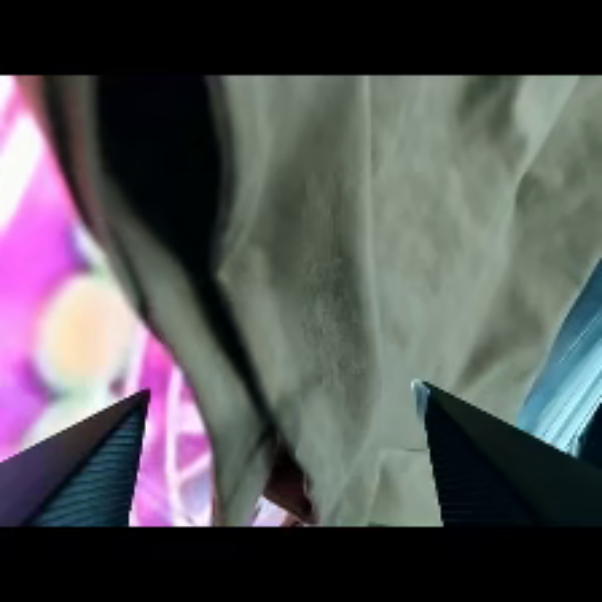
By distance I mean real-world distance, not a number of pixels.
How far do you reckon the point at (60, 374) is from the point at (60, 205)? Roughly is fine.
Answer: 2 in
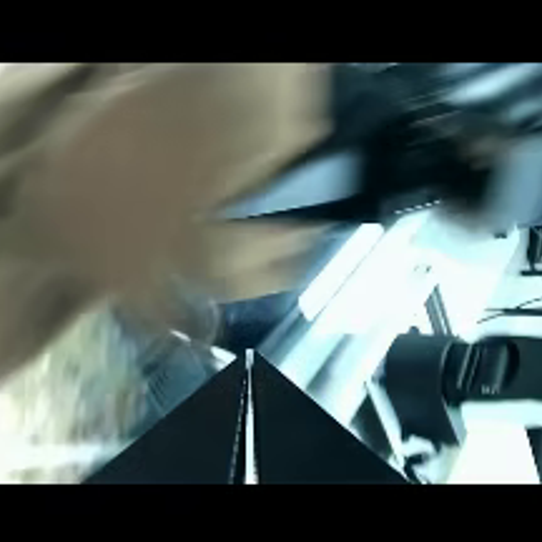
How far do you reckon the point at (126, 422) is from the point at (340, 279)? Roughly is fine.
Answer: 13 in
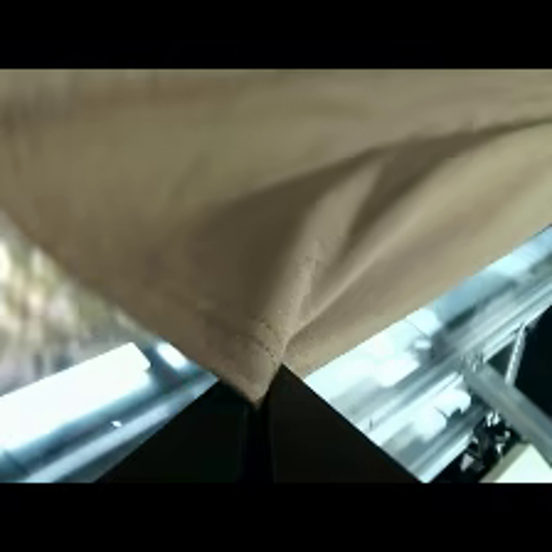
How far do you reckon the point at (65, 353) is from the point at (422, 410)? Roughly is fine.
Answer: 15 in
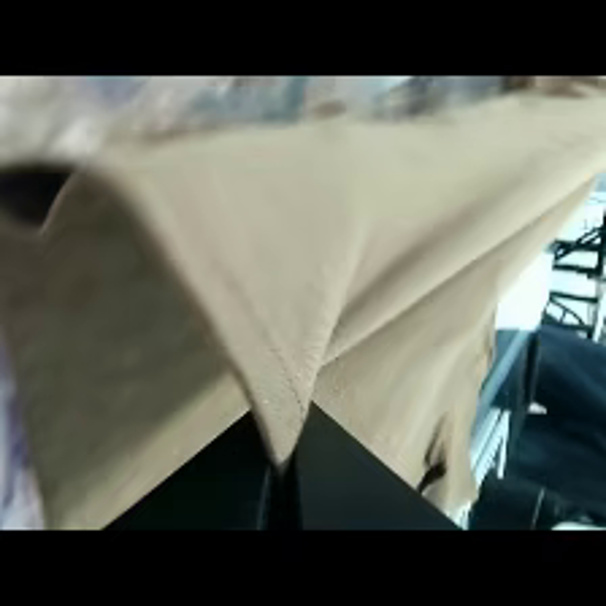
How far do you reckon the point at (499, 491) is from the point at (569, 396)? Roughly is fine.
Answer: 27 in
